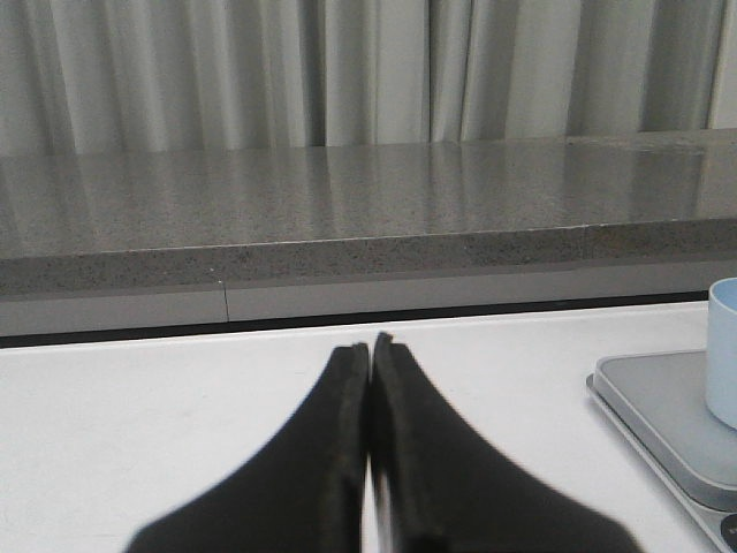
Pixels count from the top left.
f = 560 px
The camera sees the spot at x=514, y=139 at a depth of 115.8 cm.
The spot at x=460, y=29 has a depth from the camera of 109.6 cm.
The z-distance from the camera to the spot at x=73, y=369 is 52.6 cm.
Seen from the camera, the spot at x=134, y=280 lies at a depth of 55.9 cm.
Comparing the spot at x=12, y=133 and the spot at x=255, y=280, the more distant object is the spot at x=12, y=133.
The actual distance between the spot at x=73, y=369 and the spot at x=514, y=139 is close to 91.4 cm.
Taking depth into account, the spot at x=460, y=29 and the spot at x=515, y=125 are 23.7 cm apart.
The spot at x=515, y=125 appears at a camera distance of 120.8 cm.
